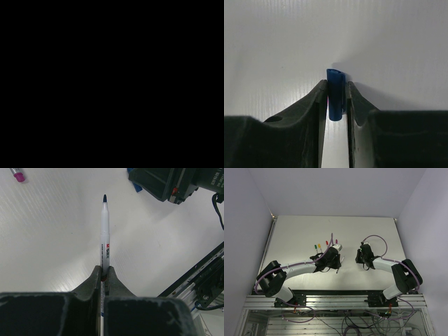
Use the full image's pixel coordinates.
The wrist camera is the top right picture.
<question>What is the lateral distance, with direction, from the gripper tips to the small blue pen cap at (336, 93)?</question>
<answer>Close to 0.003 metres left.</answer>
